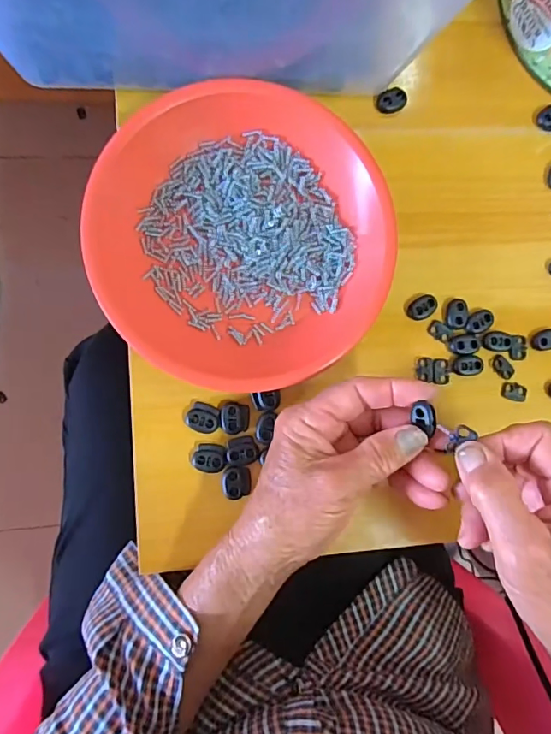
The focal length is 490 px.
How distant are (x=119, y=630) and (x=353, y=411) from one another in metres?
0.20

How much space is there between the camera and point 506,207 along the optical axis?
365 mm

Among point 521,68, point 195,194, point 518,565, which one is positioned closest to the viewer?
point 518,565

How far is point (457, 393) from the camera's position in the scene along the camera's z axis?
0.36m

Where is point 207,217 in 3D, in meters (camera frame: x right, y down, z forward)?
(-0.045, -0.100, 0.327)

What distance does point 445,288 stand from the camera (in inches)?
13.92

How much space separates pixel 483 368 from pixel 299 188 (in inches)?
7.26

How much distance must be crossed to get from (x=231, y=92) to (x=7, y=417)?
0.66 metres

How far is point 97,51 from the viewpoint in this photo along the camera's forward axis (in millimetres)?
288

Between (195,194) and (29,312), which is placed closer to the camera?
(195,194)

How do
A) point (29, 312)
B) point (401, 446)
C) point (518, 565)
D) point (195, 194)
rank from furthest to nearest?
point (29, 312) > point (195, 194) > point (401, 446) > point (518, 565)

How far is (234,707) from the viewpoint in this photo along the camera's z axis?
0.34m

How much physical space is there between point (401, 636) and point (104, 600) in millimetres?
229

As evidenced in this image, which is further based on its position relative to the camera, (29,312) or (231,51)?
(29,312)

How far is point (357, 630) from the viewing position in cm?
38.6

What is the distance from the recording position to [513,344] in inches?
14.17

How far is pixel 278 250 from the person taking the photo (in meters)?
0.33

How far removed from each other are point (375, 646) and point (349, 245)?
30.7 centimetres

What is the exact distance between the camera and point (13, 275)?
781mm

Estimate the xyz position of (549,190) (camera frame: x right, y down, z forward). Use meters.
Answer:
(0.206, -0.133, 0.368)

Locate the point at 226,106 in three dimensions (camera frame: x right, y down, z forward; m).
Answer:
(-0.032, -0.170, 0.320)
